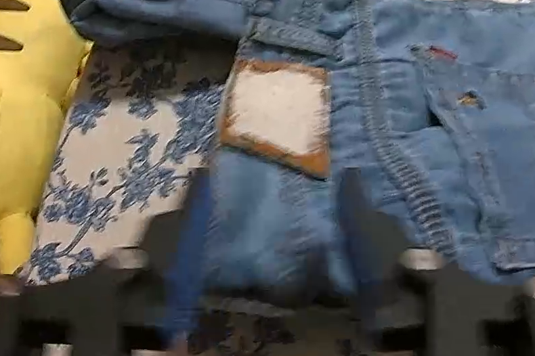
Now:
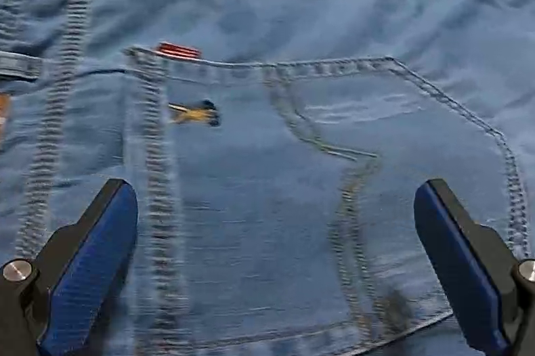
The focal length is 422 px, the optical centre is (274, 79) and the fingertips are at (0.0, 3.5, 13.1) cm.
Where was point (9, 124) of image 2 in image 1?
[333, 90]
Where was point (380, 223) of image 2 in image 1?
out of view
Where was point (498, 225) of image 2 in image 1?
out of view
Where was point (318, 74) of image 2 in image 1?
[532, 83]
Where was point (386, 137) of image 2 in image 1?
out of view
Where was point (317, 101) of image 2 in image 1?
out of view
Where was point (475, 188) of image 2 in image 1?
out of view
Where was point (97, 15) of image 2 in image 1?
[378, 16]
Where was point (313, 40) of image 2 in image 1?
[523, 57]
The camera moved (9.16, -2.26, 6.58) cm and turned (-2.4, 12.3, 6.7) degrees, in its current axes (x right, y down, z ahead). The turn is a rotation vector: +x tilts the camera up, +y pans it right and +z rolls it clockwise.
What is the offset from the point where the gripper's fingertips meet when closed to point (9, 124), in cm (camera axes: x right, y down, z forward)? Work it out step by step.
Same point in image 1: (333, 90)
Lens distortion: too large to triangulate
Estimated depth ≈ 14.5 cm
Right of the camera ≈ -10.7 cm
Down from the camera ≈ 1.8 cm
From the fingertips = (right, down, depth) - fingertips = (-10.7, 1.8, 14.5) - (0.0, 3.5, 13.1) = (-10.7, -1.7, 1.4) cm
Is that point where the fingertips would close? no
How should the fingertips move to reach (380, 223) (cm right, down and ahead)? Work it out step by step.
Same point in image 1: out of view, so can't triangulate
Estimated depth ≈ 14.0 cm
Right of the camera ≈ 3.8 cm
Down from the camera ≈ 5.1 cm
From the fingertips = (right, down, depth) - fingertips = (3.8, 5.1, 14.0) - (0.0, 3.5, 13.1) = (3.8, 1.6, 0.9) cm
Is that point where the fingertips would close? maybe
